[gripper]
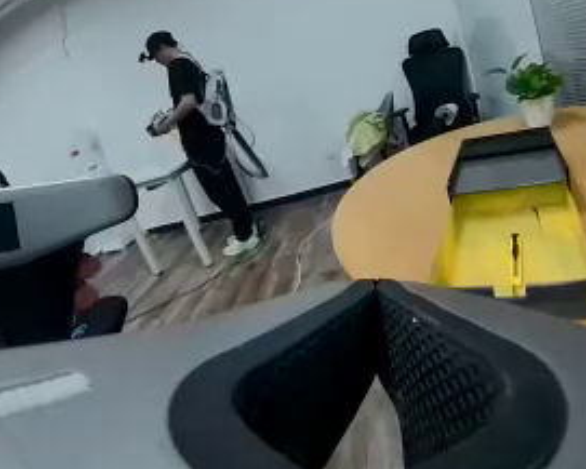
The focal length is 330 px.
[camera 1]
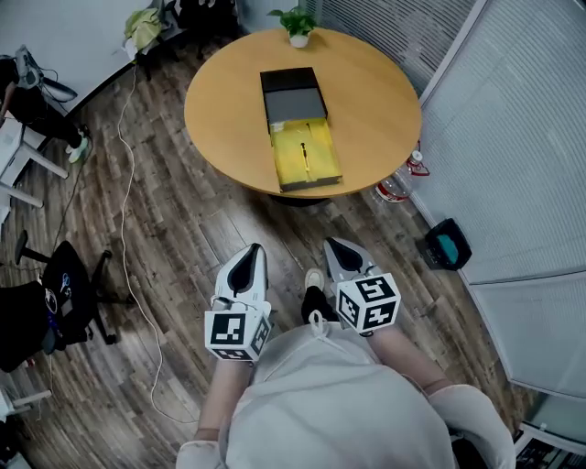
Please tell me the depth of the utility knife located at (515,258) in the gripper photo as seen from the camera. 0.39 meters
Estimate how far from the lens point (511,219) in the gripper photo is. 0.46 meters
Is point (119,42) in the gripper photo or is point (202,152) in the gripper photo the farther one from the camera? point (119,42) in the gripper photo
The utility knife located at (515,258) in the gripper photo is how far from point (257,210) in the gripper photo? 2.83 meters
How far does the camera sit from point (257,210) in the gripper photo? 3.14 meters
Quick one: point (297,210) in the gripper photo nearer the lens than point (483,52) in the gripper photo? no
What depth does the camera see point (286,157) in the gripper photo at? 2.87 meters
